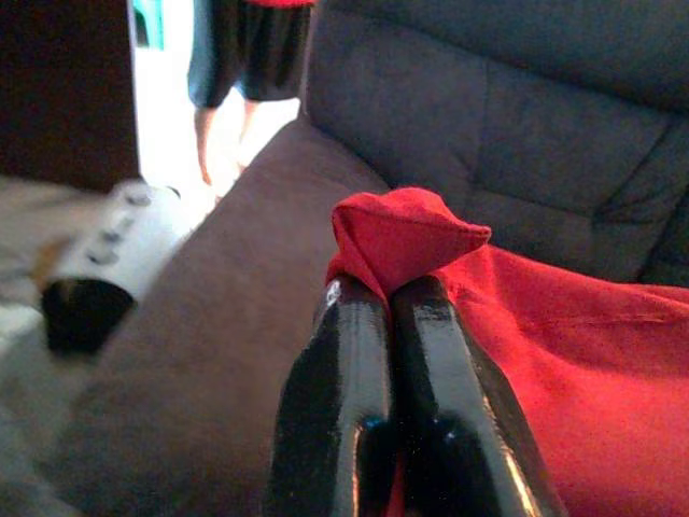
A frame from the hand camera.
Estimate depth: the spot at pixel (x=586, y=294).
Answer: ~11.9 centimetres
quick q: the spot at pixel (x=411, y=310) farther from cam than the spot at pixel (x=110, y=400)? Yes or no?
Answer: no
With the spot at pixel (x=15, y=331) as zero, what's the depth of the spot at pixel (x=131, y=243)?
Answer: ~27.0 centimetres
